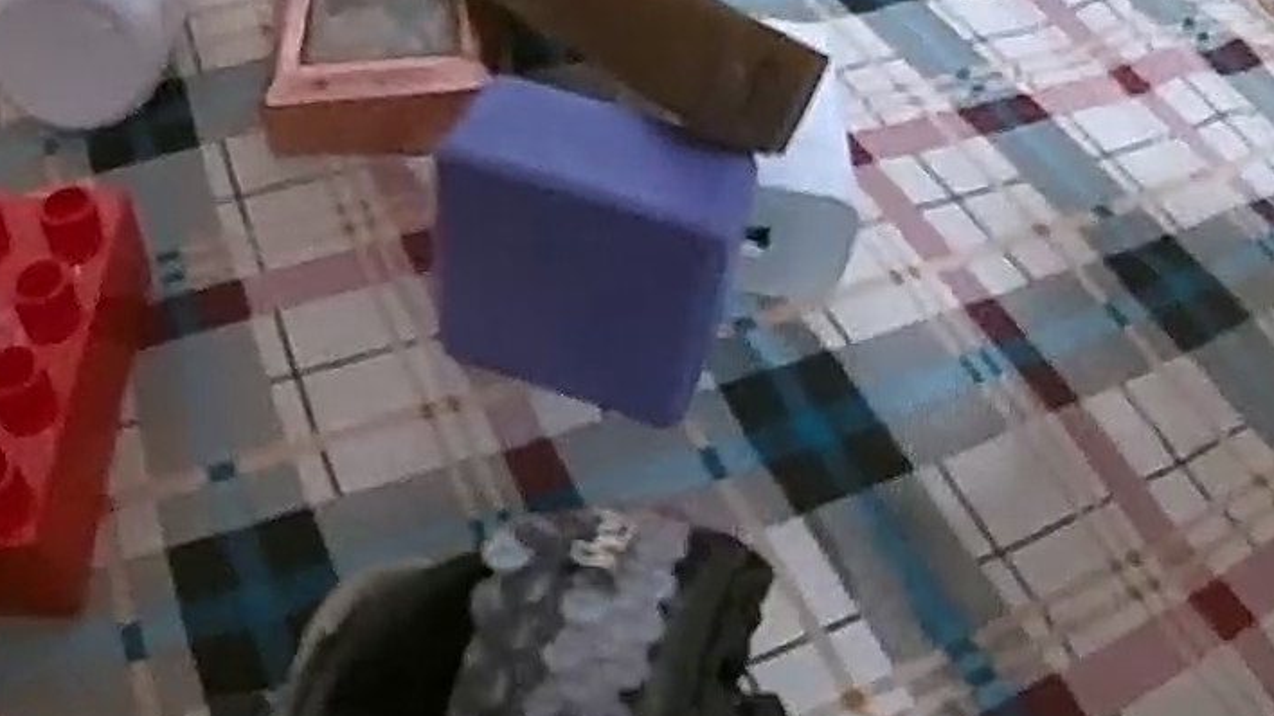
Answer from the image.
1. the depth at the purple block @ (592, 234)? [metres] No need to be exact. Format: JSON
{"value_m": 0.13}
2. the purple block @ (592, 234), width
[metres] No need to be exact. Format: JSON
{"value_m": 0.04}
